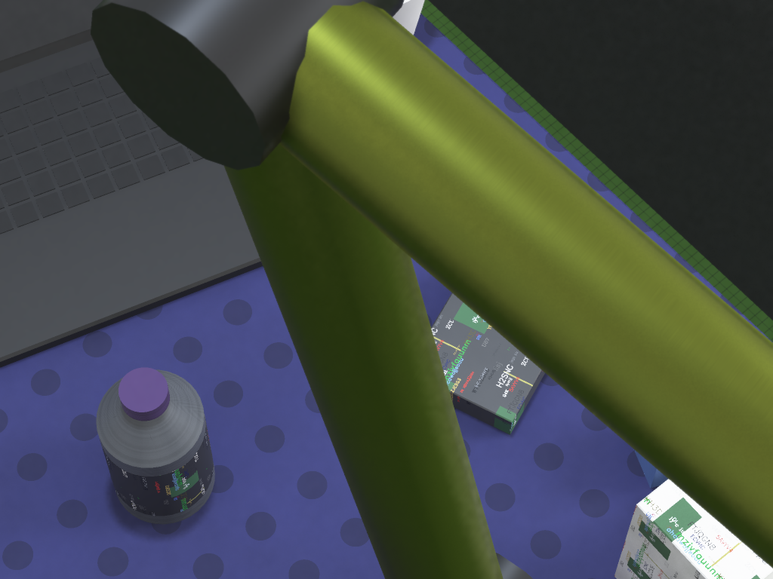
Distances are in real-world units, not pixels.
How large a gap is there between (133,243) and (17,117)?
13.6cm

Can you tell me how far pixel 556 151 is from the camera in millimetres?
1467

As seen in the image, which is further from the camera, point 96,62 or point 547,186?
point 96,62

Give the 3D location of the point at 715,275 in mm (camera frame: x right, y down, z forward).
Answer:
(355, -15, 2184)

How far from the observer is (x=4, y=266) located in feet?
4.618

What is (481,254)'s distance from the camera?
68.6 centimetres

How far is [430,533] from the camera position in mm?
969

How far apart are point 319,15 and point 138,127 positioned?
2.590 ft

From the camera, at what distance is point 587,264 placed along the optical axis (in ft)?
2.235

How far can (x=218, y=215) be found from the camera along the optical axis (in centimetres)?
142.7

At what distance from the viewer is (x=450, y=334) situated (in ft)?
4.506

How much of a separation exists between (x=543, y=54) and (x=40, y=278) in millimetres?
933

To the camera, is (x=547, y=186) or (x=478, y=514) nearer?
(x=547, y=186)

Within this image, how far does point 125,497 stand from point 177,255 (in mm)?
190

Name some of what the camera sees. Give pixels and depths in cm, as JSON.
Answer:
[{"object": "bottle", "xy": [156, 445], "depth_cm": 124.1}]

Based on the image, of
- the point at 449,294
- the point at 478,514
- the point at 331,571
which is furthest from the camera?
the point at 449,294

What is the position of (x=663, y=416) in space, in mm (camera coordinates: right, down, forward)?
(94, 43, 684)

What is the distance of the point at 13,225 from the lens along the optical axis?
4.668 ft
